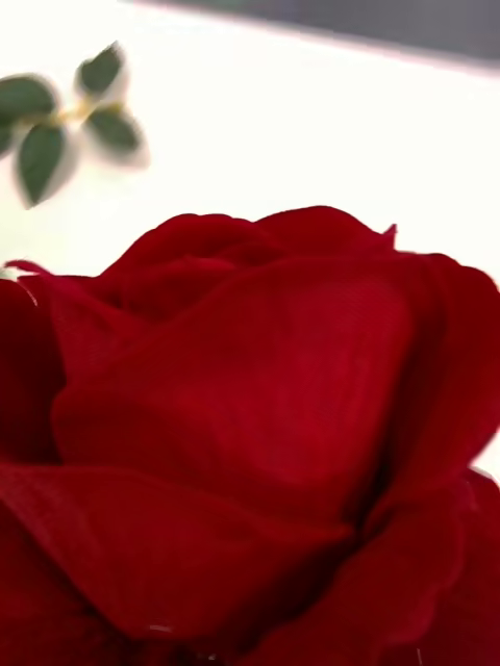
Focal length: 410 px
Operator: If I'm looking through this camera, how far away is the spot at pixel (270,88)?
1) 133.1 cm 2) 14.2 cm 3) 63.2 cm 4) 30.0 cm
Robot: 4
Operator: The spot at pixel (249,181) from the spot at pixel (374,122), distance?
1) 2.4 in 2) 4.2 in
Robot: 2
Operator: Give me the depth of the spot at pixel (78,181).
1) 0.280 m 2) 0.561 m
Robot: 1
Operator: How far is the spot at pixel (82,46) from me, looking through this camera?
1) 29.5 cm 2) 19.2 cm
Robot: 1
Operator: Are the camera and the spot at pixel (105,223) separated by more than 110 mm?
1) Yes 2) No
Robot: 1
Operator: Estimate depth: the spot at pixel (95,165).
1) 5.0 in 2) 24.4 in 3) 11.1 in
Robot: 3
